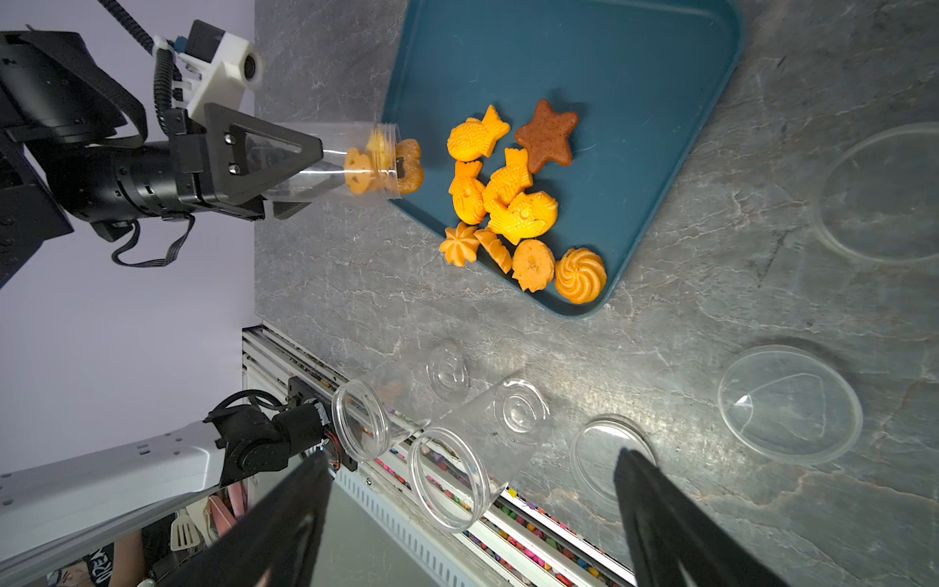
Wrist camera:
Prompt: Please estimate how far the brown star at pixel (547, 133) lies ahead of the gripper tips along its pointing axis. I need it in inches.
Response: ~8.7 inches

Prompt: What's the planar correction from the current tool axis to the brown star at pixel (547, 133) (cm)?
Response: 5.7 centimetres to the right; 7.2 centimetres up

